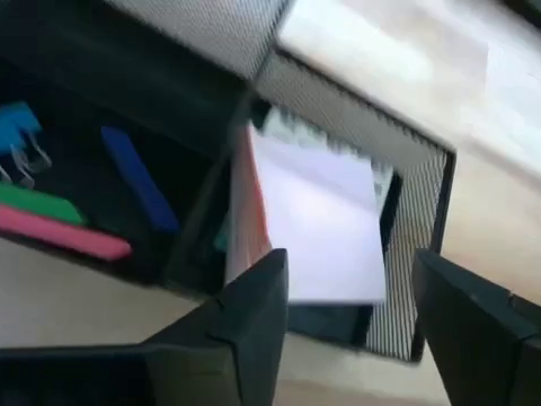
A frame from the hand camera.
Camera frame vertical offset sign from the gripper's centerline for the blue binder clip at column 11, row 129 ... Up
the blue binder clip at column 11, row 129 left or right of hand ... Left
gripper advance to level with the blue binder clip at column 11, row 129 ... 47 mm
